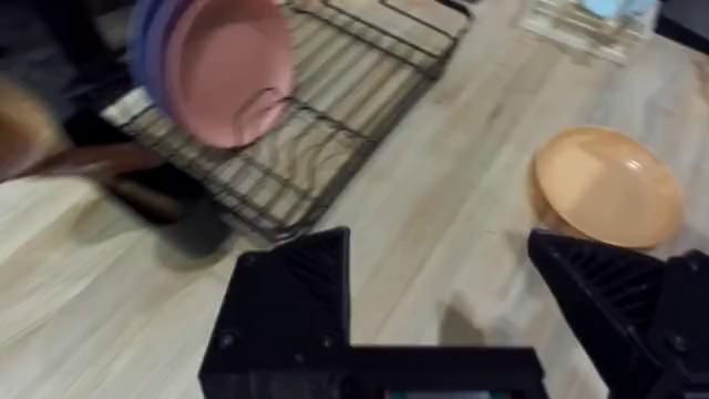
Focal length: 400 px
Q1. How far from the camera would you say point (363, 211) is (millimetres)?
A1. It's 479 mm away.

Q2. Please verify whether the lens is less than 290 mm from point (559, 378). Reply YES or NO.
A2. NO

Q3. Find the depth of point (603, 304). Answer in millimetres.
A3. I'd say 140 mm.

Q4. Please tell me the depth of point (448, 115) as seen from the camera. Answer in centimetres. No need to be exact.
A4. I'd say 56 cm.

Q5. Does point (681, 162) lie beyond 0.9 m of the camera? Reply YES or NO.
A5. NO

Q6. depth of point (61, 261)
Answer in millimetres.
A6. 427 mm, roughly.

